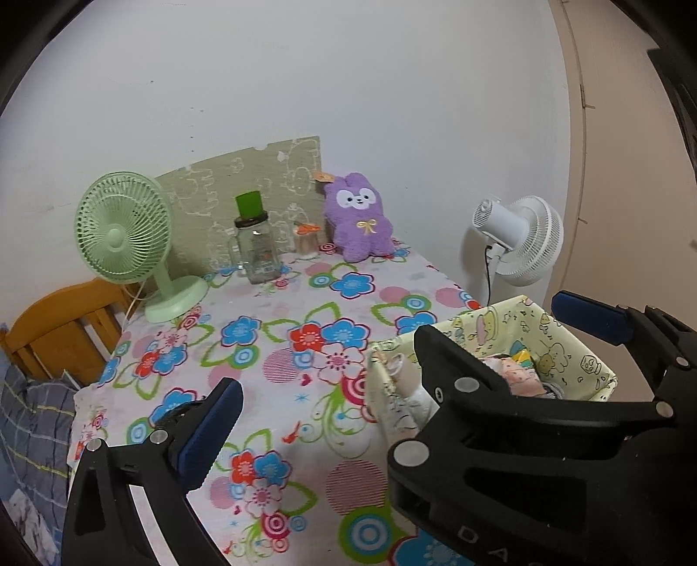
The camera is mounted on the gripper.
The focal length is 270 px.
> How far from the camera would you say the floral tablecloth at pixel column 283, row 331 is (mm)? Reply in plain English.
Close to 402 millimeters.
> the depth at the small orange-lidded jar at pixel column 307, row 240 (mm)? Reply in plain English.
I'd say 586 millimeters.
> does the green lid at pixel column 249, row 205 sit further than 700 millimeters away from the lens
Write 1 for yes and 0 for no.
0
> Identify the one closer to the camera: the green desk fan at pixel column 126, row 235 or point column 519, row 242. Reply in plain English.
The green desk fan at pixel column 126, row 235 is closest.
